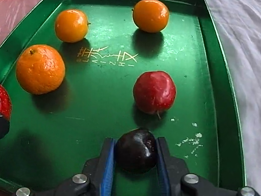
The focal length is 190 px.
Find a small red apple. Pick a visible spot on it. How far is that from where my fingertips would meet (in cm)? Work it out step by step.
Where the fingertips would meet: pixel (135, 146), depth ≈ 12.9 cm
Small red apple: pixel (154, 92), depth ≈ 13.3 cm
Forward = object depth - fingertip depth = 13.3 - 12.9 = 0.4 cm
Right of the fingertips ≈ 1.3 cm
Down from the fingertips ≈ -3.7 cm
Straight-line distance = √(forward² + right² + down²) = √(0.4² + 1.3² + (-3.7)²) = 3.9 cm
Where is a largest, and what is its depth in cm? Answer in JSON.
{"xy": [40, 69], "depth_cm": 13.6}
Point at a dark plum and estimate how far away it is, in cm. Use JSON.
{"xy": [136, 154], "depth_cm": 10.7}
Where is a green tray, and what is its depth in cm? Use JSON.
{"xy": [219, 59], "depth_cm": 16.1}
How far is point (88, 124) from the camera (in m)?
0.144
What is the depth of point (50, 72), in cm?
14.0
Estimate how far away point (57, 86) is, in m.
0.152
